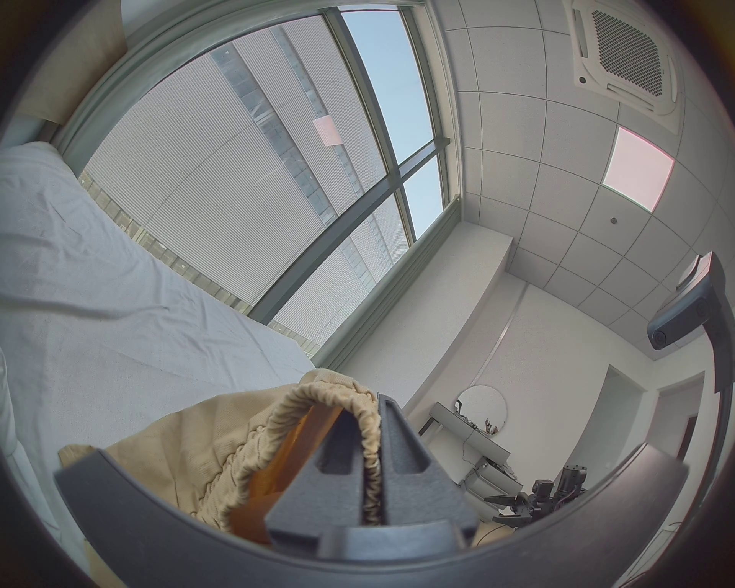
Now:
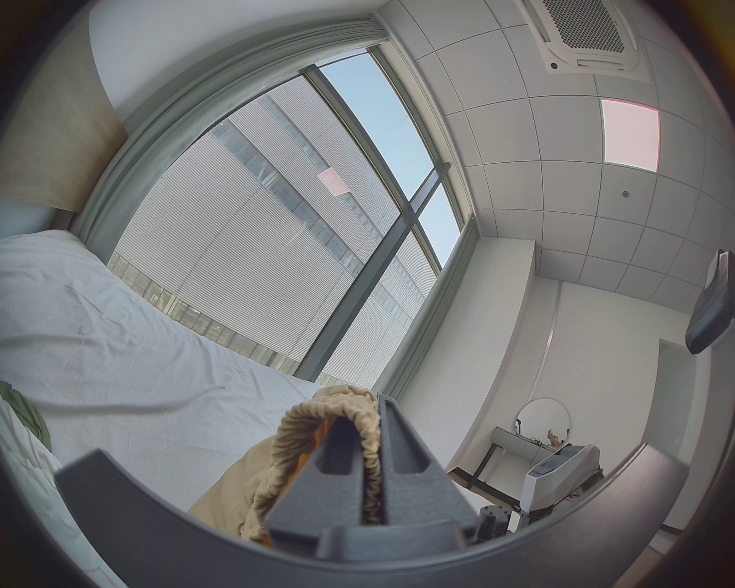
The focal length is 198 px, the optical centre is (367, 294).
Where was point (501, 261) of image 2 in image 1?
[475, 248]
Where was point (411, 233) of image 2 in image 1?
[393, 197]
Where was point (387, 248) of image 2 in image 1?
[365, 204]
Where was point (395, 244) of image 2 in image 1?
[373, 203]
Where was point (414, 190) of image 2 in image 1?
[406, 155]
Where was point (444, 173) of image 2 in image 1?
[441, 148]
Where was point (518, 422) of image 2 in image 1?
[458, 403]
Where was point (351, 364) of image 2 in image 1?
[306, 316]
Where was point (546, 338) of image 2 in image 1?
[500, 332]
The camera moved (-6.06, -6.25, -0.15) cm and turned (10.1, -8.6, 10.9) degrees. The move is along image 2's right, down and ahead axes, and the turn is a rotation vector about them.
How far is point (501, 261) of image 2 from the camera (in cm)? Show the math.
Same point in image 1: (475, 248)
Lens distortion: too large to triangulate
Depth ≈ 219.9 cm
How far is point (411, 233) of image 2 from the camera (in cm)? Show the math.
Same point in image 1: (393, 197)
Lens distortion: small
Without the rotation = (393, 197) rotated by (-10.1, 8.6, -10.9) degrees = (406, 230)
Shift in x = 406 - 411 = -5 px, too small to triangulate
Depth ≈ 183.9 cm
